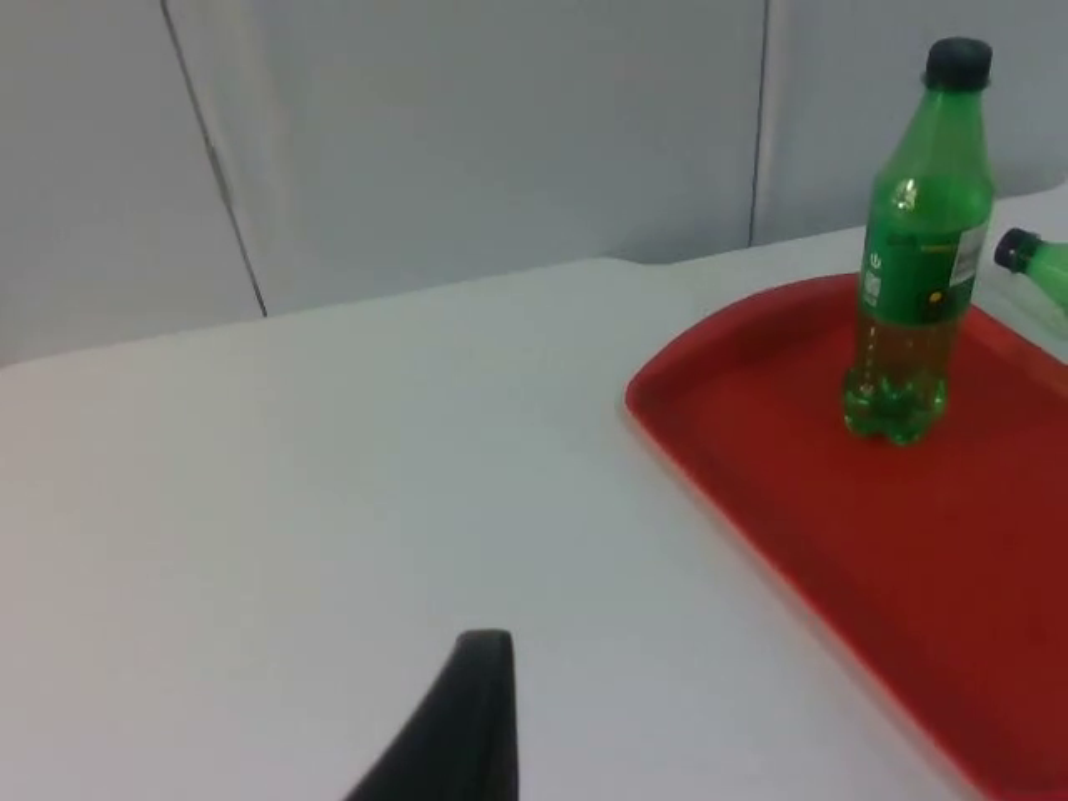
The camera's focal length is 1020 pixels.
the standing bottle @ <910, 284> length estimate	9.3 inches
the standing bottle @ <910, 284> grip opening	2.3 inches
